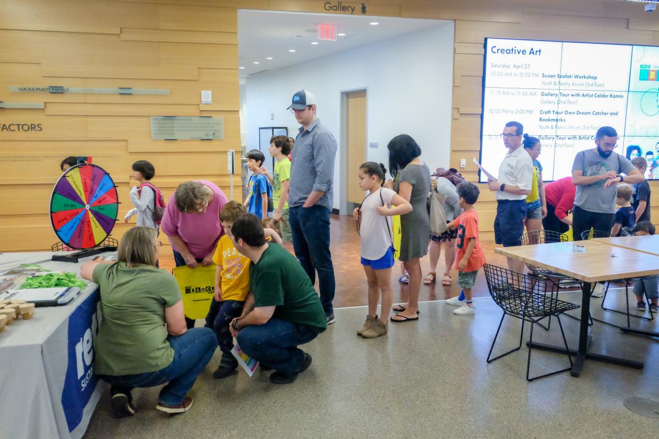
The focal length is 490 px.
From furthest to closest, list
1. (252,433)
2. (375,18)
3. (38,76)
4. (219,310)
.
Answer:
(375,18)
(38,76)
(219,310)
(252,433)

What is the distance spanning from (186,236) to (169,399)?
3.46ft

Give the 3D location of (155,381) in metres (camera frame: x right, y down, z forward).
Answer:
(-0.90, 0.84, 2.54)

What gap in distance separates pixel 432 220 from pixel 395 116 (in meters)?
4.05

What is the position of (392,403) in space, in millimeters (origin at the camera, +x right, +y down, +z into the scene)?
(355, 1036, 2770)

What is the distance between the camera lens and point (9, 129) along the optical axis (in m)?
5.66

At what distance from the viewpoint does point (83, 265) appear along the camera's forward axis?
272cm

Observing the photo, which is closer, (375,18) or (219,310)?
(219,310)

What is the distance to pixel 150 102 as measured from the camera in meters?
5.99

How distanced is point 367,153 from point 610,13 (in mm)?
4309

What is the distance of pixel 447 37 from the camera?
6.95 meters

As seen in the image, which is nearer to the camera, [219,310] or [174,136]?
[219,310]

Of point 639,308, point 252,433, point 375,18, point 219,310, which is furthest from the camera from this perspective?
point 375,18

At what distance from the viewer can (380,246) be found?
3.52 meters

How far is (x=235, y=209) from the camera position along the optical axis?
290cm

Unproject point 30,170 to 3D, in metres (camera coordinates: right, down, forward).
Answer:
(-3.52, -0.57, 5.78)

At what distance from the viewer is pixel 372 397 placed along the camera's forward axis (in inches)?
111

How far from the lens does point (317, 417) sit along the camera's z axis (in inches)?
103

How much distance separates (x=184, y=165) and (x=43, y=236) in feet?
6.16

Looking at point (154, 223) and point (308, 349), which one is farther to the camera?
point (154, 223)

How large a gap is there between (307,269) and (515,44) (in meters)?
5.00

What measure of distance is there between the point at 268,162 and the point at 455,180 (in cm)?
914

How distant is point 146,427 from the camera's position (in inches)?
99.9
